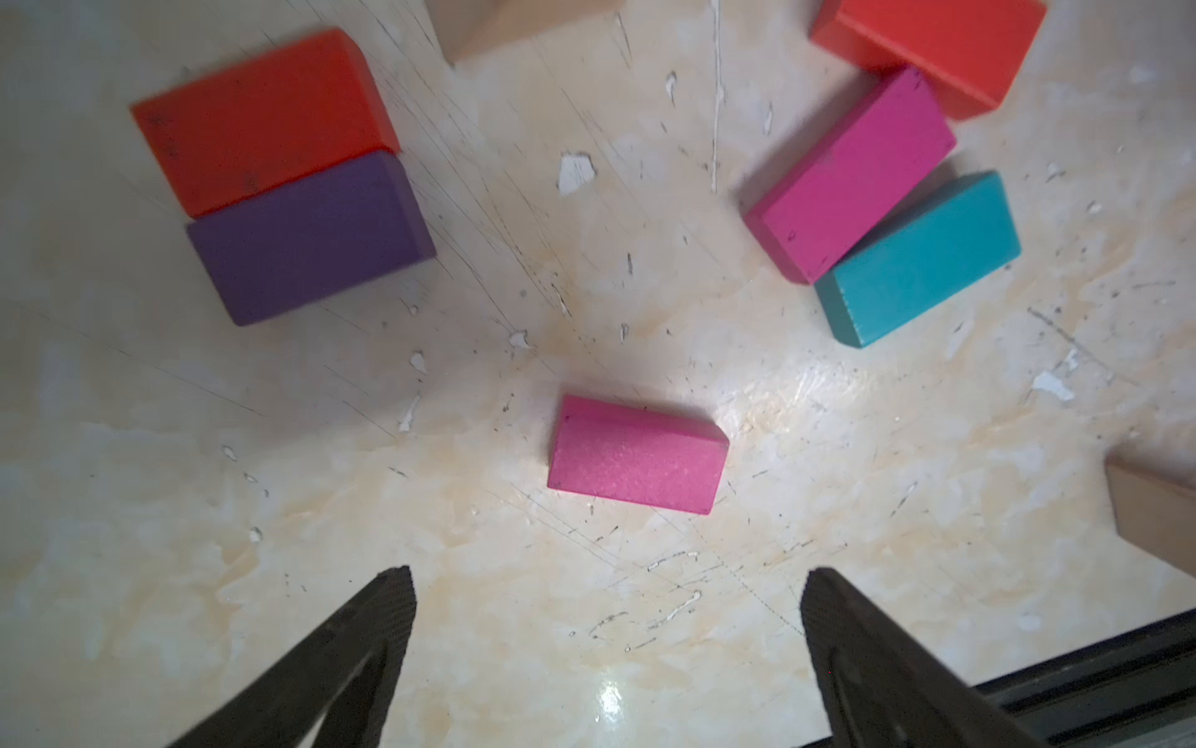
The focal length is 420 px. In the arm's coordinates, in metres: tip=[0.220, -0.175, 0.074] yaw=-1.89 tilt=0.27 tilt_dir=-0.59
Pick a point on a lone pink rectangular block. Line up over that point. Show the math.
Lone pink rectangular block: at (637, 456)
Going straight down, the gripper lands at: (591, 481)
Error right in the picture: about 0.016 m
Error up in the picture: about 0.008 m
Picture right, in the arm's axes = (cos(yaw), sin(yaw)) = (cos(-1.89), sin(-1.89)) = (-0.314, -0.949)
Picture up, in the arm's axes = (-sin(yaw), cos(yaw)) = (0.949, -0.314)
Move = error right * picture right + error up * picture up = 0.016 * (-0.314, -0.949) + 0.008 * (0.949, -0.314) = (0.003, -0.018) m
Target = tip + move = (0.220, -0.175) + (0.003, -0.018) = (0.223, -0.193) m
Length of the move = sqrt(0.003^2 + (-0.018)^2) = 0.018 m
Lined up already (within 0.02 m)? 0.018 < 0.02, so yes
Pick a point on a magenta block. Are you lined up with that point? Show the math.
Magenta block: at (850, 189)
Going straight down, the gripper lands at: (591, 481)
Error right in the picture: about 0.083 m
Error up in the picture: about 0.091 m
Picture right, in the arm's axes = (cos(yaw), sin(yaw)) = (cos(-1.89), sin(-1.89)) = (-0.314, -0.949)
Picture up, in the arm's axes = (-sin(yaw), cos(yaw)) = (0.949, -0.314)
Move = error right * picture right + error up * picture up = 0.083 * (-0.314, -0.949) + 0.091 * (0.949, -0.314) = (0.060, -0.107) m
Target = tip + move = (0.220, -0.175) + (0.060, -0.107) = (0.280, -0.282) m
Length of the move = sqrt(0.060^2 + (-0.107)^2) = 0.123 m
Lined up (within 0.02 m)? 0.123 >= 0.02, so no
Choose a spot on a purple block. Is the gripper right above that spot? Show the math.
Purple block: at (309, 239)
Going straight down, the gripper lands at: (591, 481)
Error right in the picture: about -0.081 m
Error up in the picture: about 0.076 m
Picture right, in the arm's axes = (cos(yaw), sin(yaw)) = (cos(-1.89), sin(-1.89)) = (-0.314, -0.949)
Picture up, in the arm's axes = (-sin(yaw), cos(yaw)) = (0.949, -0.314)
Move = error right * picture right + error up * picture up = -0.081 * (-0.314, -0.949) + 0.076 * (0.949, -0.314) = (0.098, 0.053) m
Target = tip + move = (0.220, -0.175) + (0.098, 0.053) = (0.318, -0.122) m
Length of the move = sqrt(0.098^2 + 0.053^2) = 0.111 m
Lined up (within 0.02 m)? 0.111 >= 0.02, so no
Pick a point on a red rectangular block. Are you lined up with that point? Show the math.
Red rectangular block: at (266, 116)
Going straight down, the gripper lands at: (591, 481)
Error right in the picture: about -0.089 m
Error up in the picture: about 0.107 m
Picture right, in the arm's axes = (cos(yaw), sin(yaw)) = (cos(-1.89), sin(-1.89)) = (-0.314, -0.949)
Picture up, in the arm's axes = (-sin(yaw), cos(yaw)) = (0.949, -0.314)
Move = error right * picture right + error up * picture up = -0.089 * (-0.314, -0.949) + 0.107 * (0.949, -0.314) = (0.129, 0.051) m
Target = tip + move = (0.220, -0.175) + (0.129, 0.051) = (0.349, -0.124) m
Length of the move = sqrt(0.129^2 + 0.051^2) = 0.139 m
Lined up (within 0.02 m)? 0.139 >= 0.02, so no
